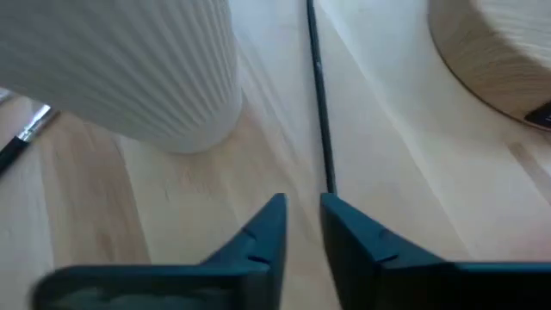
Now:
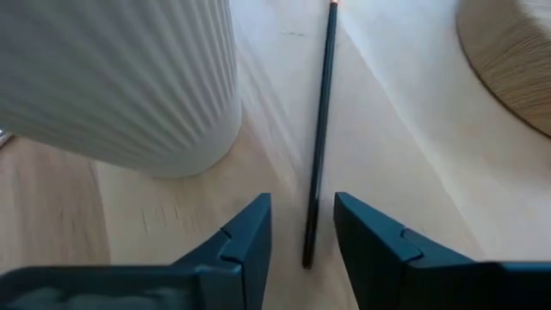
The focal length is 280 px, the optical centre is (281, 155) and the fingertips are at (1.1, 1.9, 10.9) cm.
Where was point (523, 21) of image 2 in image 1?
[475, 12]
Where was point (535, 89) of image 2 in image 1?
[487, 71]
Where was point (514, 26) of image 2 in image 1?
[467, 16]
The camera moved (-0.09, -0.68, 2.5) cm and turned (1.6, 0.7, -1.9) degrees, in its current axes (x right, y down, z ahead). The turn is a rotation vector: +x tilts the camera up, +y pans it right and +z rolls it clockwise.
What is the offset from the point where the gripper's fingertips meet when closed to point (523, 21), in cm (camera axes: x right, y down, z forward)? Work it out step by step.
Same point in image 1: (475, 12)
Lens distortion: small
Without the rotation = (475, 12) rotated by (-1.6, -0.7, 1.9) degrees = (472, 29)
Disparity in x = 472 − 523 = -51 px
Pixels from centre = 472 − 281 = 191 px
Depth = (focal length × move right − pixels from centre × move ahead) ÷ disparity = (280 × (-0.09) − 191 × 2.5) ÷ (-51) = (-25.2 − 477.5) ÷ (-51) = -502.7 ÷ (-51) = 9.9 cm
Right of the camera = (x − centre x) × depth ÷ focal length = (523 − 281) × 9.9 ÷ 280 = 8.6 cm
Down from the camera = (y − centre y) × depth ÷ focal length = (21 − 155) × 9.9 ÷ 280 = -4.7 cm
From the fingertips = (right, down, depth) − fingertips = (8.6, -4.7, 9.9) − (1.1, 1.9, 10.9) = (7.5, -6.6, -1.0) cm
If I closed now, would that point be between the fingertips? no
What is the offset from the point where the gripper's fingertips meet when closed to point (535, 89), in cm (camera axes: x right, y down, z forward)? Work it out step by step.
Same point in image 1: (487, 71)
Lens distortion: small
Without the rotation = (487, 71) rotated by (-1.6, -0.7, 1.9) degrees = (483, 87)
Disparity in x = 483 − 535 = -52 px
Pixels from centre = 483 − 281 = 202 px
Depth = (focal length × move right − pixels from centre × move ahead) ÷ disparity = (280 × (-0.09) − 202 × 2.5) ÷ (-52) = (-25.2 − 505) ÷ (-52) = -530.2 ÷ (-52) = 10.2 cm
Right of the camera = (x − centre x) × depth ÷ focal length = (535 − 281) × 10.2 ÷ 280 = 9.3 cm
Down from the camera = (y − centre y) × depth ÷ focal length = (89 − 155) × 10.2 ÷ 280 = -2.4 cm
From the fingertips = (right, down, depth) − fingertips = (9.3, -2.4, 10.2) − (1.1, 1.9, 10.9) = (8.2, -4.3, -0.7) cm
If I closed now, would that point be between the fingertips? no
